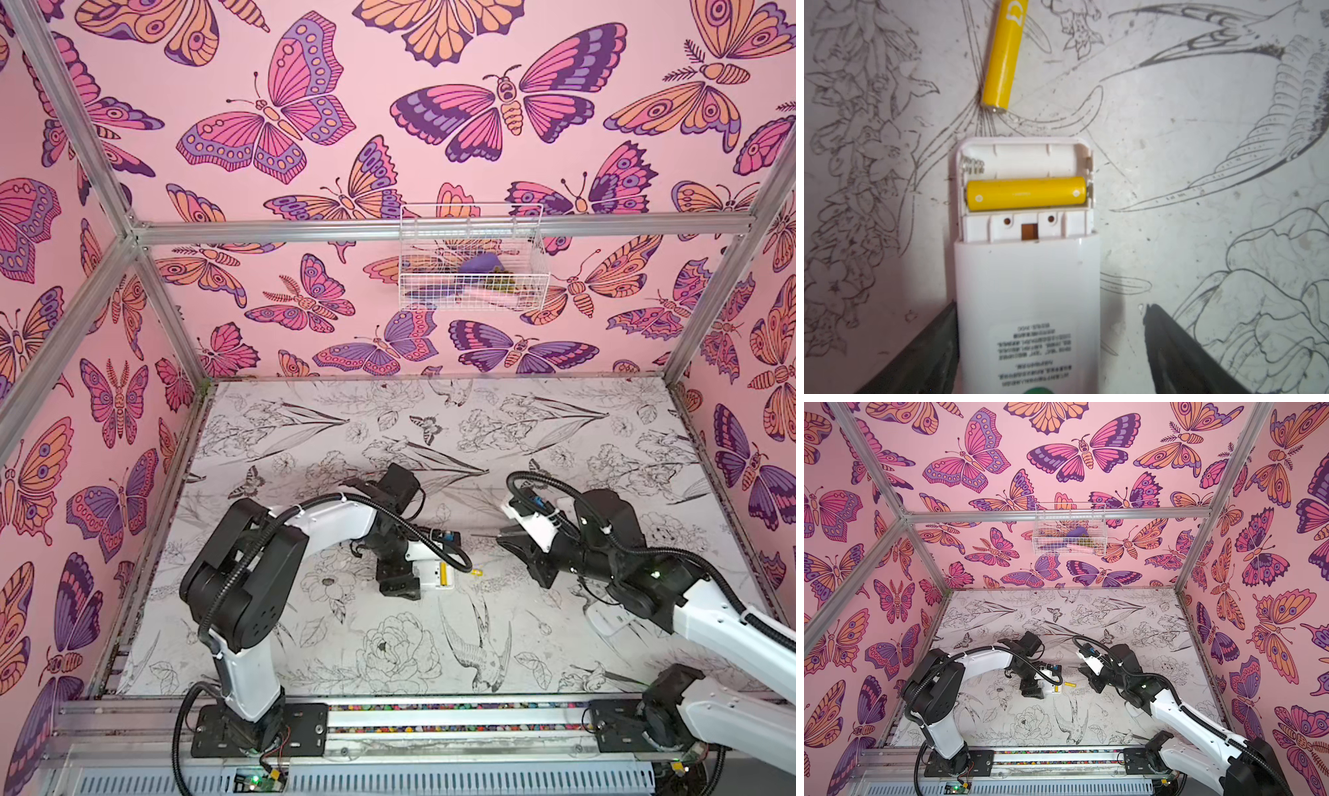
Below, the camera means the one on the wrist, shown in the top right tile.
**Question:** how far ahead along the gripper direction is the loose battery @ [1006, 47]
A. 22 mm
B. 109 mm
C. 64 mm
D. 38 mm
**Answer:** D

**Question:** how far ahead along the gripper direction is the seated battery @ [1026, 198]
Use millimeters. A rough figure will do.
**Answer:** 14 mm

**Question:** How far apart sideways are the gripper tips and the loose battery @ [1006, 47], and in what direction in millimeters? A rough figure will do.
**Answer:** left by 16 mm

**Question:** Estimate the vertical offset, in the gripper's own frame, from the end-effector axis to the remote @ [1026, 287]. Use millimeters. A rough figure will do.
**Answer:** up by 20 mm

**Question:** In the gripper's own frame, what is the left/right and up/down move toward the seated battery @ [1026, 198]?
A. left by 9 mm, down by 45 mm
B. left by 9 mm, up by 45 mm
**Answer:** B

